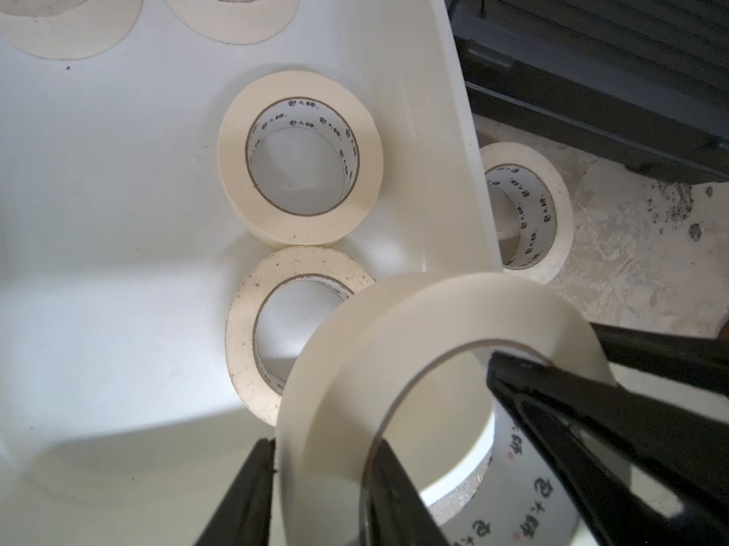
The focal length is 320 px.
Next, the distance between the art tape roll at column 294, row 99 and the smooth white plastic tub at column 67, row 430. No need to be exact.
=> Estimated: 10 inches.
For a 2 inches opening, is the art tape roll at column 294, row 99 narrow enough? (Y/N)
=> N
